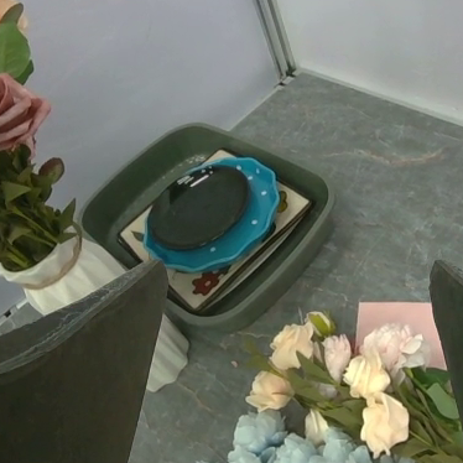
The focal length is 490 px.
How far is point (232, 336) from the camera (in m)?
0.582
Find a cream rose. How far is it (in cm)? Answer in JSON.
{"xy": [386, 417], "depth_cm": 39.5}
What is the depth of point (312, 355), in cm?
45.8
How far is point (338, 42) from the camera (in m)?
0.827
